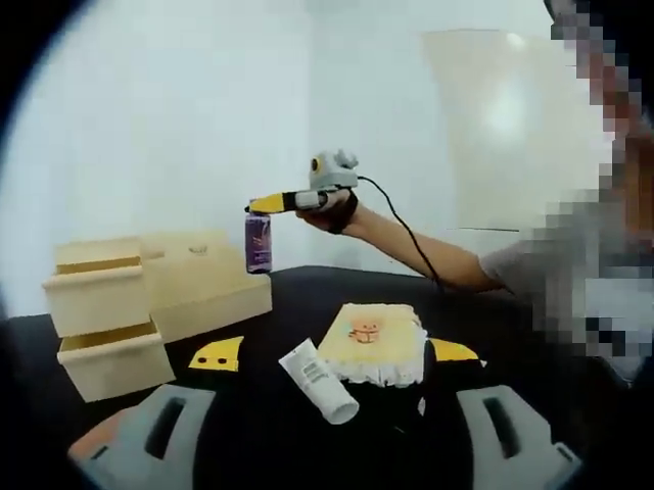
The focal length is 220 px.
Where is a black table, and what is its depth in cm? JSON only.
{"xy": [510, 316], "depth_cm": 26.5}
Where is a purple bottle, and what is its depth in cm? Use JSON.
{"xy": [259, 242], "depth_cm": 30.5}
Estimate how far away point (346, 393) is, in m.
0.141
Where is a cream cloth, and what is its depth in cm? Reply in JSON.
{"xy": [374, 342], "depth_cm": 22.4}
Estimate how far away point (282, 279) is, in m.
0.592
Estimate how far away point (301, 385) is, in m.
0.160
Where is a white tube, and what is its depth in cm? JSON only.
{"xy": [317, 379], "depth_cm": 15.7}
